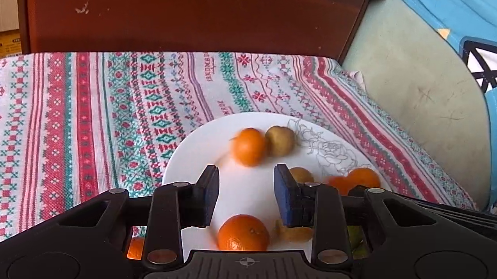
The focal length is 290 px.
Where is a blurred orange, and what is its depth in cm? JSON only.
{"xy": [248, 147], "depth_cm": 22.8}
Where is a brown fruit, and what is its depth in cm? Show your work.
Location: (280, 141)
Edges: (277, 126), (286, 156)
Apparent size = sqrt((286 - 277)^2 + (156 - 126)^2) = 31 px
Real size: about 2.8 cm
Distance = focal length * real size / apparent size = 290 * 2.8 / 31 = 26.2 cm
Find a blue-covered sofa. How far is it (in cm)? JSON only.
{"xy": [462, 67], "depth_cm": 28.5}
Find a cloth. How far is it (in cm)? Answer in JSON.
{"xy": [52, 129], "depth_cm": 20.6}
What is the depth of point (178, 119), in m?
0.256
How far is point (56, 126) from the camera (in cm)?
21.0
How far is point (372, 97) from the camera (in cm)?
41.9
